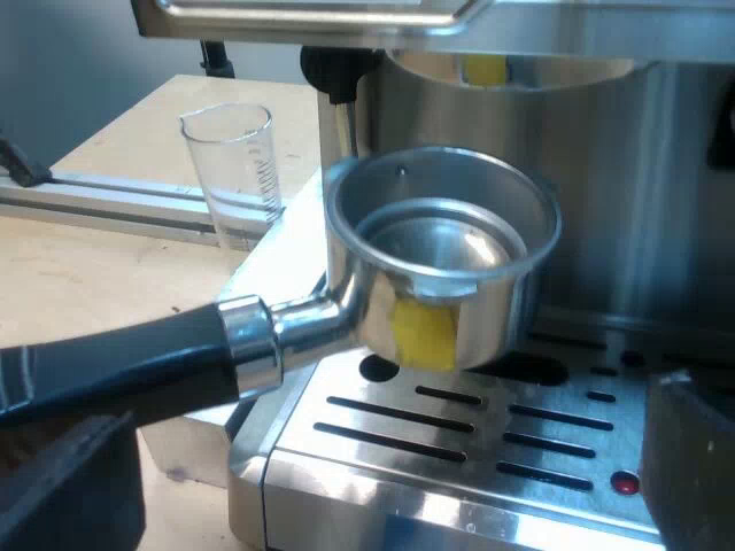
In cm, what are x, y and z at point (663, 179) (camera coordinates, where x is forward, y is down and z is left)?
(29.6, -4.6, -11.9)

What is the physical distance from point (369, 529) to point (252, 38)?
19.1 cm

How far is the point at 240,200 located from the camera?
1.397 feet

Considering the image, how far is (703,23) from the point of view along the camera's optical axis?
6.06 inches

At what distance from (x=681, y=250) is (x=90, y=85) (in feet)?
3.506

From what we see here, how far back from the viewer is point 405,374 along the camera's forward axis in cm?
32.4

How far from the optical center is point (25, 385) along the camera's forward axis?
0.519ft

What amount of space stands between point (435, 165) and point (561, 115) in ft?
0.356

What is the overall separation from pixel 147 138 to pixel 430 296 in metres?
0.567

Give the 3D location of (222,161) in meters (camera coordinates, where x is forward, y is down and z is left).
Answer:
(0.405, -0.073, 0.090)

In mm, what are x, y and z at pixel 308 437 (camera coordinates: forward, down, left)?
(298, 64, 29)

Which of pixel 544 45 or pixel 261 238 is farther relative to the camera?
pixel 261 238

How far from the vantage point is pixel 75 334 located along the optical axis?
1.478ft

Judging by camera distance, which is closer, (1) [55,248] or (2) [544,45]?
(2) [544,45]

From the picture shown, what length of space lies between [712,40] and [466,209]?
0.256 ft

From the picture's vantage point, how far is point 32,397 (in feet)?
0.511

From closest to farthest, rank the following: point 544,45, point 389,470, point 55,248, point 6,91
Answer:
1. point 544,45
2. point 389,470
3. point 55,248
4. point 6,91

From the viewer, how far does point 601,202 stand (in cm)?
31.0

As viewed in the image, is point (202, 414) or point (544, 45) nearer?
point (544, 45)

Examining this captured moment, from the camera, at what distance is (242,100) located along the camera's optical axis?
0.716 metres

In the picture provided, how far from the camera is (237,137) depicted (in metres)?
0.440

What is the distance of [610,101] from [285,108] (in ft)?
1.512

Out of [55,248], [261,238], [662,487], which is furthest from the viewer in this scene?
[55,248]
